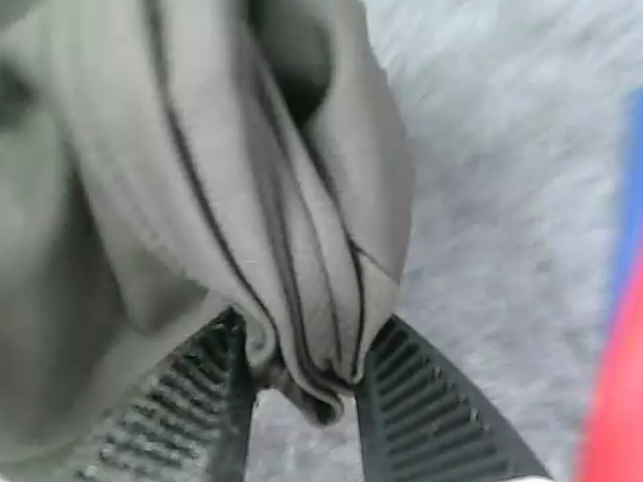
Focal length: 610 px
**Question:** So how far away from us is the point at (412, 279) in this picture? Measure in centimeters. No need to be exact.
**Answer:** 25 centimeters.

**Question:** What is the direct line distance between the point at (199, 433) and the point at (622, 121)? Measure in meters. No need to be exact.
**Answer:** 0.20 meters.

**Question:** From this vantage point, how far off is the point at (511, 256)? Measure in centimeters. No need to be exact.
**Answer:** 24 centimeters.

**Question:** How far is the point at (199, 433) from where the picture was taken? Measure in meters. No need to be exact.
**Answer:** 0.09 meters.

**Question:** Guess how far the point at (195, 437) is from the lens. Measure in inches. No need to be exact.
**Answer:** 4 inches.

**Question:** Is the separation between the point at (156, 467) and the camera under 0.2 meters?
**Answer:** Yes.

